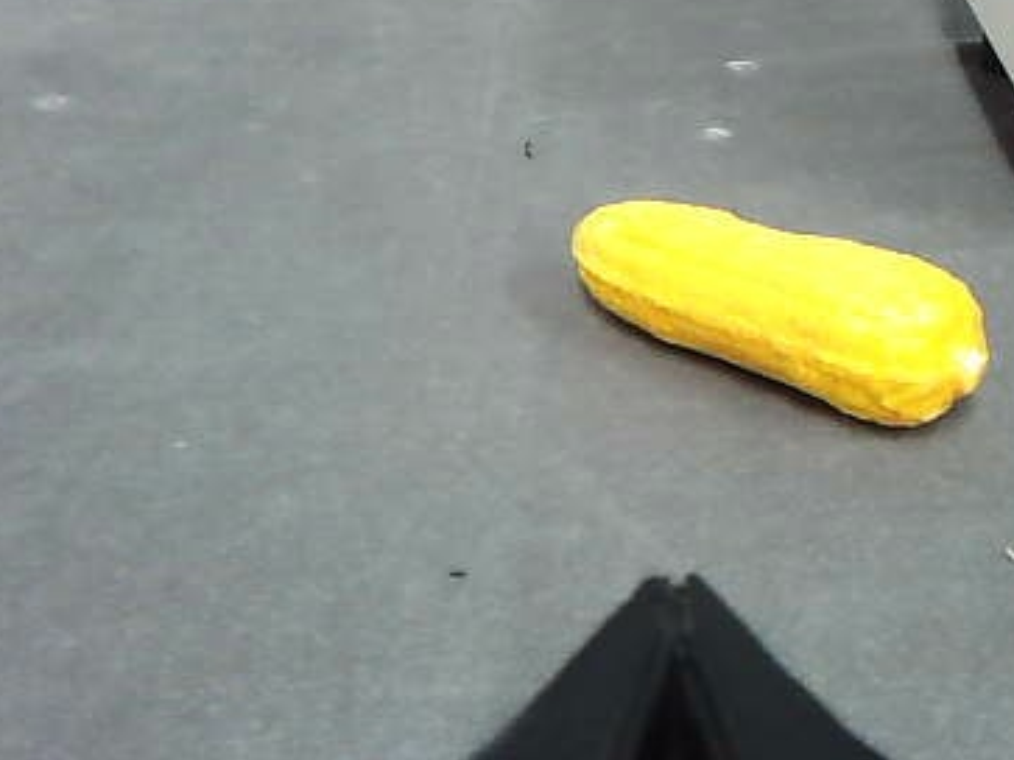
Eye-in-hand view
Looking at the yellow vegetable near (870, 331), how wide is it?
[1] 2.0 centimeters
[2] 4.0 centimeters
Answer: [2] 4.0 centimeters
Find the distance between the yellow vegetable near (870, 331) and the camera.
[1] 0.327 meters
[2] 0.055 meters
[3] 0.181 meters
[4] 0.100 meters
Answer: [1] 0.327 meters
